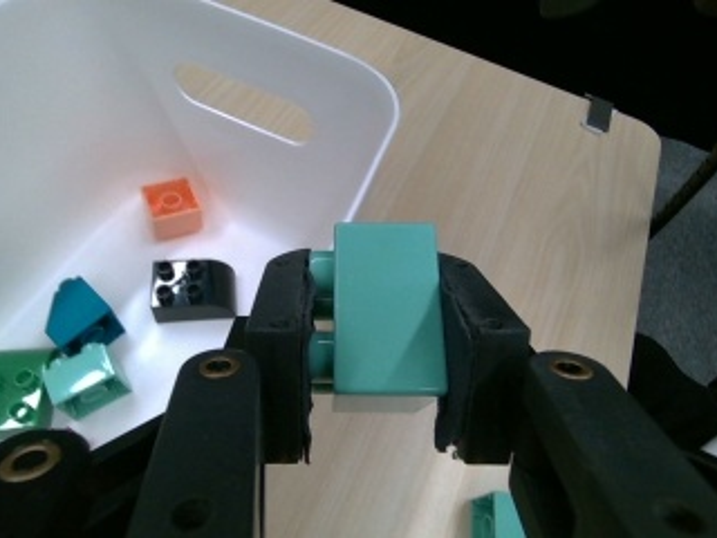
the teal sloped plastic brick located at 388,310 depth estimate (cm): 9.5
point 520,198 depth estimate (cm): 39.6
distance from camera to point 592,113 (cm): 46.9
